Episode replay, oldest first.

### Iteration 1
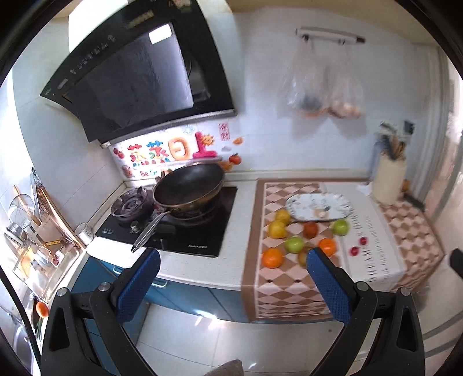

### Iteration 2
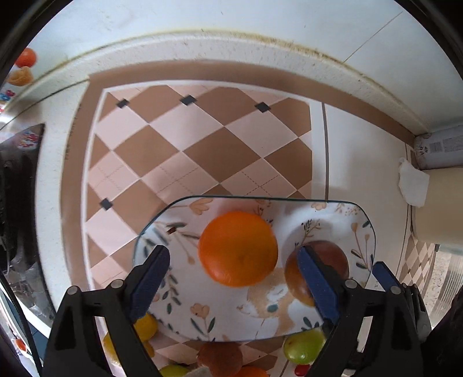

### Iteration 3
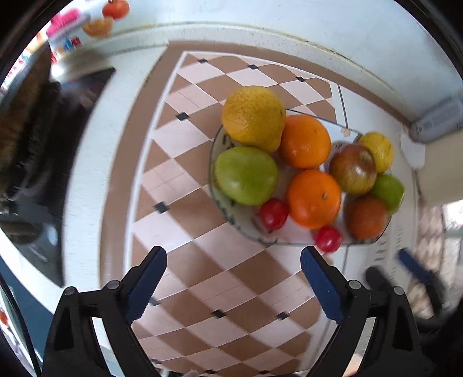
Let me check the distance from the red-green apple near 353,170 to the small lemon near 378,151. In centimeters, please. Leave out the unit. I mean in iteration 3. 6.0
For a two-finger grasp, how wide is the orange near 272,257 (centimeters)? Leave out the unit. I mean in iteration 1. 6.5
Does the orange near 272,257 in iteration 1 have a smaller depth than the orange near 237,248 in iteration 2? No
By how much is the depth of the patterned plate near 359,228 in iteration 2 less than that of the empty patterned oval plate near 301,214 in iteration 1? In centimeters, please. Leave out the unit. 45.9
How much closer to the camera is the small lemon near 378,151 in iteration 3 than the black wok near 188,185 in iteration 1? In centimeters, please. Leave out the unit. 62.0
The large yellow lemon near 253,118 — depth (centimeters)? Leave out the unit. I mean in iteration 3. 13.7
